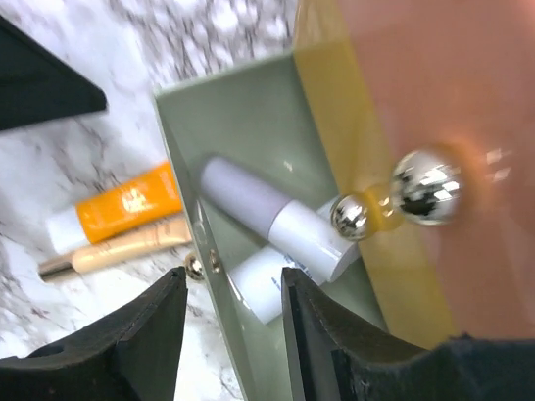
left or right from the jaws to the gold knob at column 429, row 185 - right
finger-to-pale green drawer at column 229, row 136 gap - 137 mm
